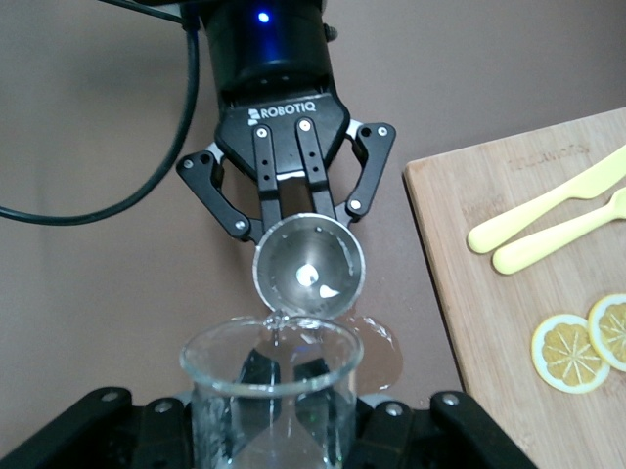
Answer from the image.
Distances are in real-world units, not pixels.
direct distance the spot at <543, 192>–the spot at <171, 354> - 0.352m
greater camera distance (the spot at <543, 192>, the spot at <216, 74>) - the spot at <543, 192>
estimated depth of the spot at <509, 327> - 0.300m
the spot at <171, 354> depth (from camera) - 0.341m
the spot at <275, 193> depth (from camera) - 0.194m
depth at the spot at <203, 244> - 0.355m
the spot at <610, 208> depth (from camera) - 0.302m
